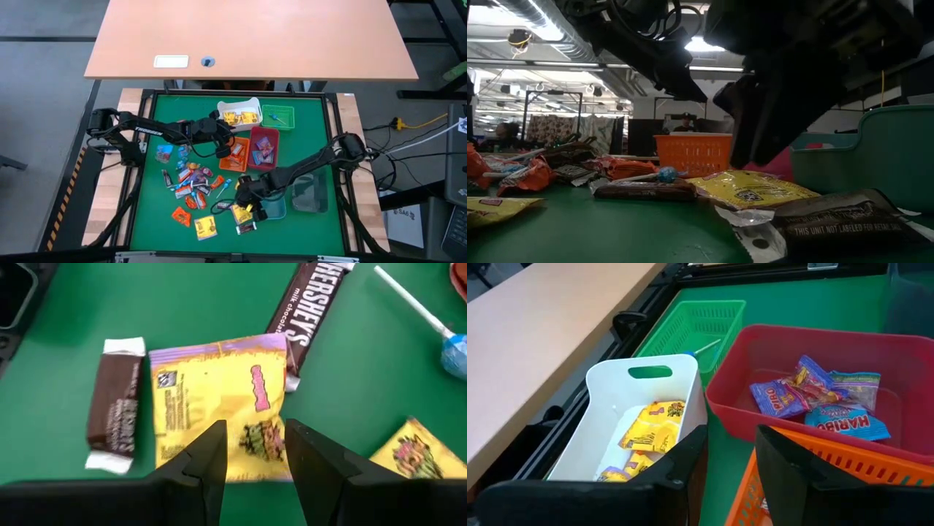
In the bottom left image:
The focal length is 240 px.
Measured at the fingertips, my distance to the yellow candy packet located at (218, 401) is 2.6 centimeters.
The lateral correction needed for the blue lollipop located at (451, 355) is to the right.
The distance separating the small brown bar located at (117, 405) from the fingertips is 8.0 centimeters.
Along the camera's viewing axis, the blue lollipop located at (451, 355) is 11.5 centimeters out.
